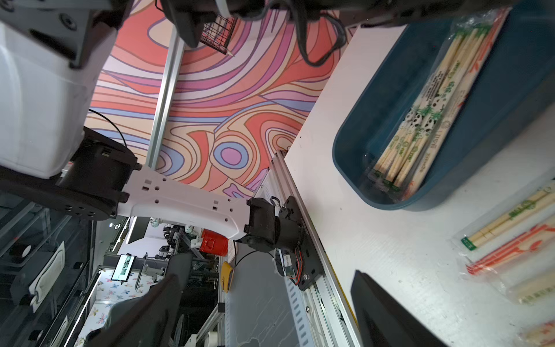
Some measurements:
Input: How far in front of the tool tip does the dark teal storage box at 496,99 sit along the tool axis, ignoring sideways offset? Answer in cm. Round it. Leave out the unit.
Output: 16
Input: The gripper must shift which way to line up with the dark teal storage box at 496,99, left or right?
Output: right
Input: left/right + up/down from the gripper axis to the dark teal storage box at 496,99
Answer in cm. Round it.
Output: 24 right, 6 up
